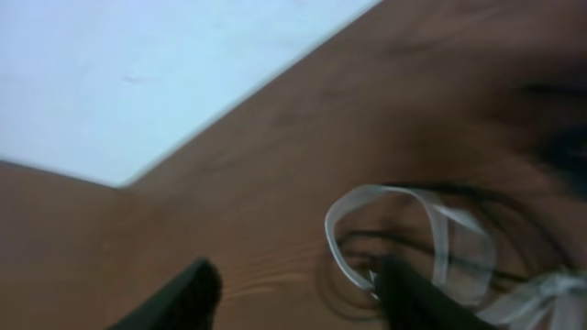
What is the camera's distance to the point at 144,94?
20.33 inches

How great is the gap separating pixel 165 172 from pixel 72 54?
0.290 m

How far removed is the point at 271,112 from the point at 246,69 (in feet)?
0.284

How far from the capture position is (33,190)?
60.1 cm

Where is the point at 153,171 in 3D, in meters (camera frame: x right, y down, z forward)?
(-0.330, 0.014, 0.688)

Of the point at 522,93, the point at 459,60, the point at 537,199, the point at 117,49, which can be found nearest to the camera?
the point at 537,199

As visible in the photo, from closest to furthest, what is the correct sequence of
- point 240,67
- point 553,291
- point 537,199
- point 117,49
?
point 553,291, point 537,199, point 117,49, point 240,67

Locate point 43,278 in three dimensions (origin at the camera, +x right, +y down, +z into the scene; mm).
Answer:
(-476, 212, 556)

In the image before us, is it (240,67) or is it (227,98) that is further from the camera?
(227,98)

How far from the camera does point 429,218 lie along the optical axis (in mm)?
313

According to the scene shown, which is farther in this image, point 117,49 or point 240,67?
point 240,67

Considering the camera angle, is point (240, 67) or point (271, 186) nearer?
point (271, 186)

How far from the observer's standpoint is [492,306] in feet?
0.856

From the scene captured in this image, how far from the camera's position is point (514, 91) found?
302mm

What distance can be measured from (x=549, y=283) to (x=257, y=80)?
48.0 cm

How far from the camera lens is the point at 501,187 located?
0.284m

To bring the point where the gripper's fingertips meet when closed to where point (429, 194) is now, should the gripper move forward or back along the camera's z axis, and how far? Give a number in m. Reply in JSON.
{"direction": "forward", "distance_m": 0.225}

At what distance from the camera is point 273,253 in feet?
1.368

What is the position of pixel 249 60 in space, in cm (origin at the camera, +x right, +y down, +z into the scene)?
(-7.9, -17.6, 49.9)

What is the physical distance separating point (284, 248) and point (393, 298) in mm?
339

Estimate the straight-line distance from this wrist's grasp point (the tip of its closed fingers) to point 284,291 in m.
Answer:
0.322

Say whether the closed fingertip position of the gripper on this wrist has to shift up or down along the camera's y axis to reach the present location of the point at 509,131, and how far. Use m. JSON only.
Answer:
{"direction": "up", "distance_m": 0.068}

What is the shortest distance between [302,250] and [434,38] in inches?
12.62

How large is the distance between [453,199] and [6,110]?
2.233ft

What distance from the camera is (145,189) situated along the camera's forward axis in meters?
0.686

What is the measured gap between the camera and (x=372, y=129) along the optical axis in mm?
385

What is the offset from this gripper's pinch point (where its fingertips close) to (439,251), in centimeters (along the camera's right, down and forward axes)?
(14.6, 5.3, 20.3)
